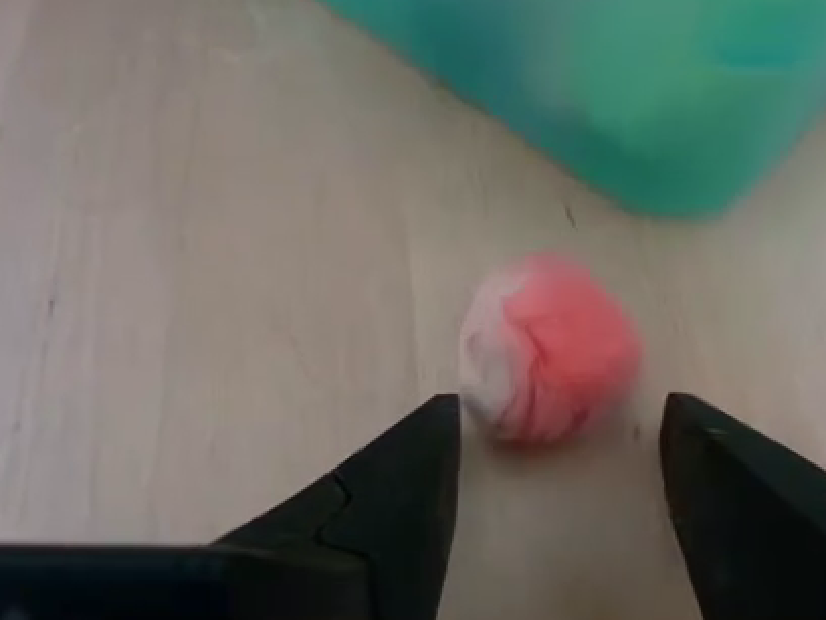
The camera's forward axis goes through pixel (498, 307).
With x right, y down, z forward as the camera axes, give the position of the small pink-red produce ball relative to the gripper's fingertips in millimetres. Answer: (-3, -15, -11)
